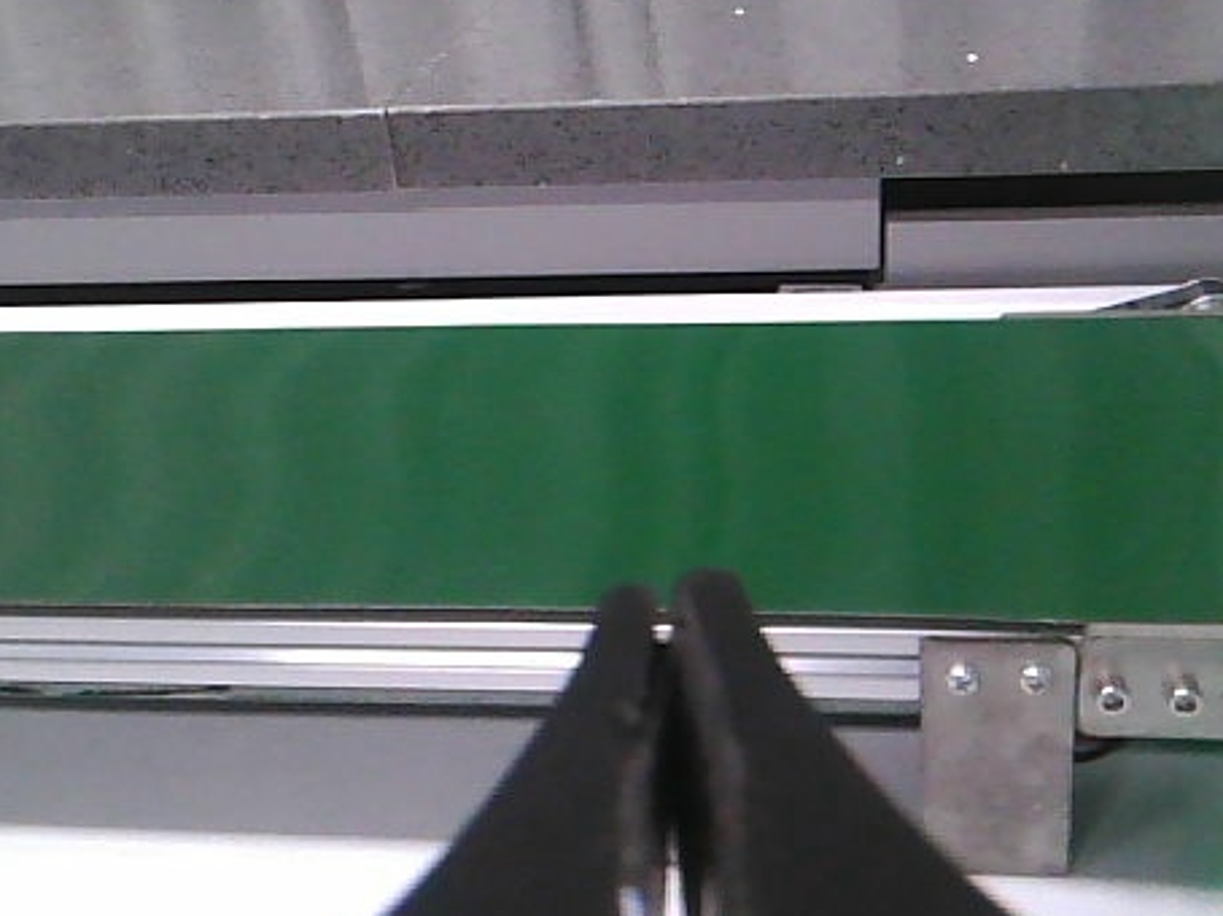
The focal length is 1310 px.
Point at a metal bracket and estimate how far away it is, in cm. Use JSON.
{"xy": [998, 693], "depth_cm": 28.6}
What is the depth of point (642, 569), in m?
0.314
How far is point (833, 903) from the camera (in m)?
0.068
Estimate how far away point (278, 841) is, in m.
0.338
